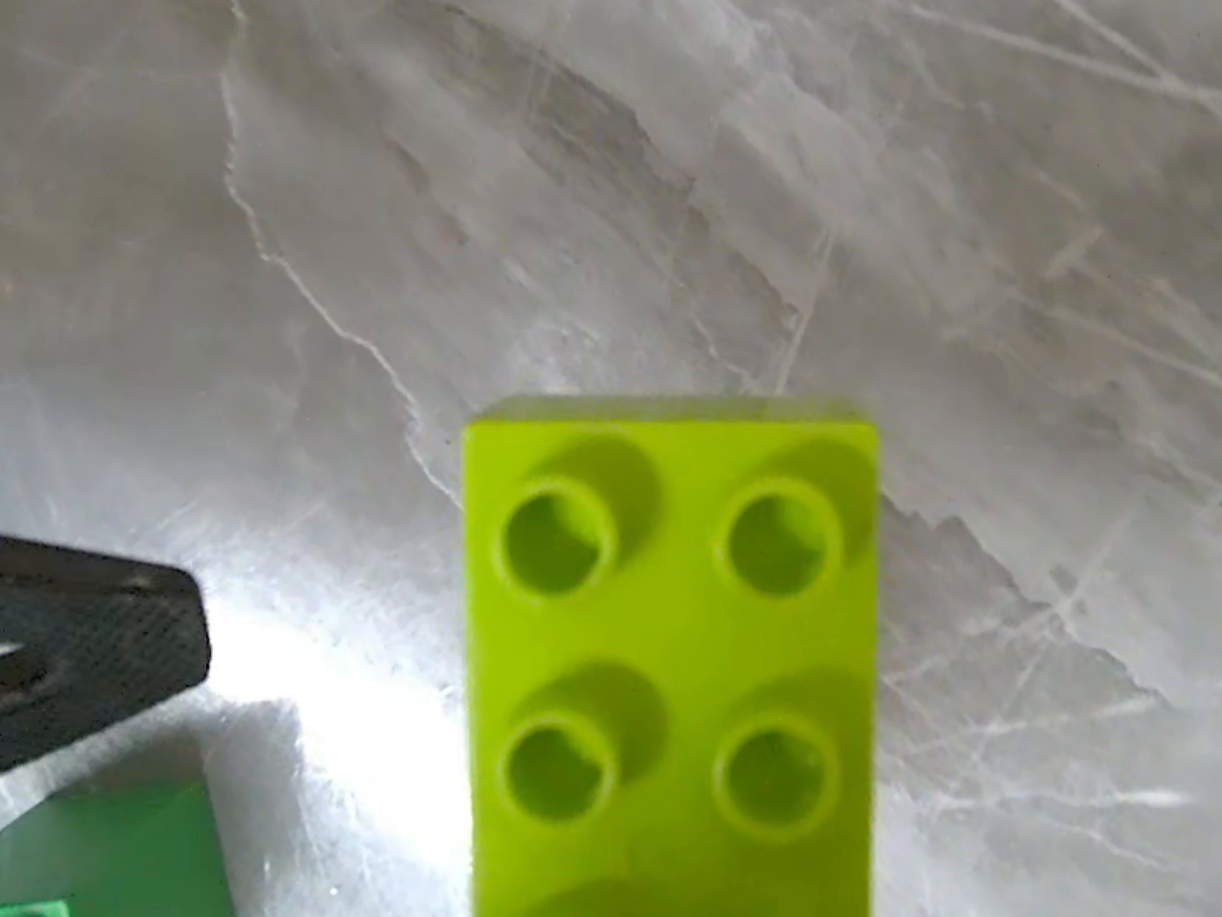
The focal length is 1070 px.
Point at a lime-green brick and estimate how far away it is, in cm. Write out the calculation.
Position in the image: (671, 533)
Endpoints: (474, 827), (870, 827)
Span in the image = 870 - 474 = 396 px
Real span ≈ 3.0 cm
Depth = focal length * real span / span in the image = 1070 * 3.0 / 396 = 8.1 cm
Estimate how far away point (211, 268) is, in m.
0.180
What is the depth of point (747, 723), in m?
0.079
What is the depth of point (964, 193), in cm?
16.9
